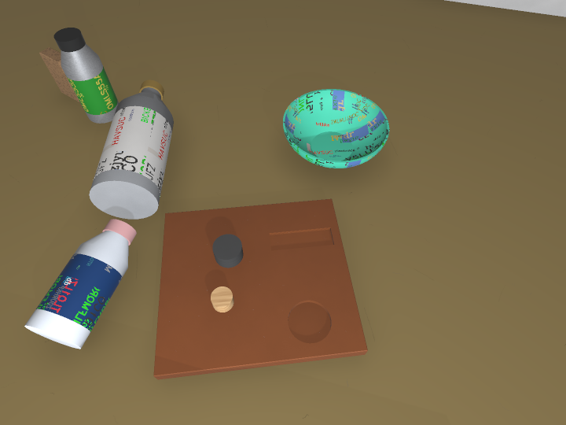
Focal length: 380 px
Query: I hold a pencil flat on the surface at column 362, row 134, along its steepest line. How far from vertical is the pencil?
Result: 54 degrees
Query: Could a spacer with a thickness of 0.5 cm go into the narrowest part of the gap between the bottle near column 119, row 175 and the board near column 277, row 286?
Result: Yes
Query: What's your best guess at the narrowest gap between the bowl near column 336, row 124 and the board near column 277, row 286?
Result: 3.7 cm
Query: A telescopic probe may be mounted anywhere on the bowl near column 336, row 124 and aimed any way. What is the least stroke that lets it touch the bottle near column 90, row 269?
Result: 19.9 cm
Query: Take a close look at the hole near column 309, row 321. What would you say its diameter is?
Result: 4.1 cm
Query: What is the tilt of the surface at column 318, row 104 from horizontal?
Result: 55 degrees
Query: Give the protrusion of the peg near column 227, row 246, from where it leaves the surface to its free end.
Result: 1.8 cm
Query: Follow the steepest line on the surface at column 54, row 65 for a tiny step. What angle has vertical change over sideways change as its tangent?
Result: 89 degrees
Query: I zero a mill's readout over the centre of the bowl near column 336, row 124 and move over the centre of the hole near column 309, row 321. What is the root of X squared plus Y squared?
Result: 24.2 cm
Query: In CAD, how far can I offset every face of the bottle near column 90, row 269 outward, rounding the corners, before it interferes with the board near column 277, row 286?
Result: 2.7 cm
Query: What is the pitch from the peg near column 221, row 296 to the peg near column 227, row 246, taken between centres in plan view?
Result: 5.1 cm
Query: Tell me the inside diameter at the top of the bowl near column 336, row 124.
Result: 12.6 cm
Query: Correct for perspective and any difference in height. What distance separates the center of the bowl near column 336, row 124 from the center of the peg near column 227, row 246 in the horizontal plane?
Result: 20.8 cm
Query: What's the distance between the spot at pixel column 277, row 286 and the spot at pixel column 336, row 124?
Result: 25.2 cm
